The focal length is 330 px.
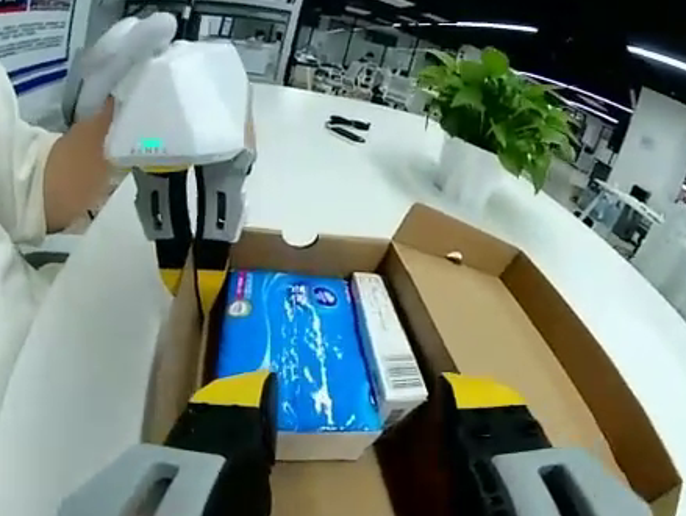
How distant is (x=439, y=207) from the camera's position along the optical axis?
0.627 m

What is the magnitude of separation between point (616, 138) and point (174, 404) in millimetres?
5815

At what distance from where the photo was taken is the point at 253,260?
25.1 cm

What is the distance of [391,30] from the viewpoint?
470.6 centimetres

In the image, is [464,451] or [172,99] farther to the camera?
[172,99]

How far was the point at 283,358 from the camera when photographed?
0.630 ft

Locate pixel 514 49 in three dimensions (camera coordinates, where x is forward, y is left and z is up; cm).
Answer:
(385.8, -270.1, 318.2)

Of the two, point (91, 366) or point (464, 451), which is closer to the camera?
point (464, 451)

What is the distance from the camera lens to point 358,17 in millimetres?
4621

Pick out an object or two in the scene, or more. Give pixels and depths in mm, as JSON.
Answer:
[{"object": "small white carton", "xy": [388, 343], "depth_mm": 215}, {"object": "blue tissue pack", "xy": [292, 351], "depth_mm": 199}, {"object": "lid", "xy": [530, 332], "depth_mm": 264}, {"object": "box wall", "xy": [175, 347], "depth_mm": 161}, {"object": "shoe box", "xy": [552, 363], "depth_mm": 233}]

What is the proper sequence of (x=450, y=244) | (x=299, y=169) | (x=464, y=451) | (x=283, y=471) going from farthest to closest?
(x=299, y=169) → (x=450, y=244) → (x=283, y=471) → (x=464, y=451)

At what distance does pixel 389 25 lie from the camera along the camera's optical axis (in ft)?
15.254

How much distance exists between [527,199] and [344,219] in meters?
0.696

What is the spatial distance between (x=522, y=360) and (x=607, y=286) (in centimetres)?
53.1

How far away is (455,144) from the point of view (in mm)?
626

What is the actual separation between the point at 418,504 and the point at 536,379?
0.403 feet

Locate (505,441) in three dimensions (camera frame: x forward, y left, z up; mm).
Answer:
(68, -41, -49)

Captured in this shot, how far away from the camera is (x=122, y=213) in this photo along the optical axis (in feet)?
1.166
